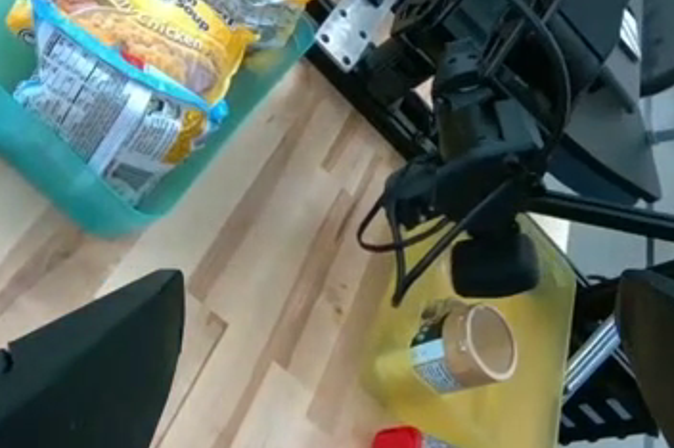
Based on this photo, does the end effector appear left of the tape roll at 470,343? Answer: yep
Determine whether a 610 mm forward translation of the gripper moves the fingertips beyond the point level with the tape roll at 470,343. Answer: yep
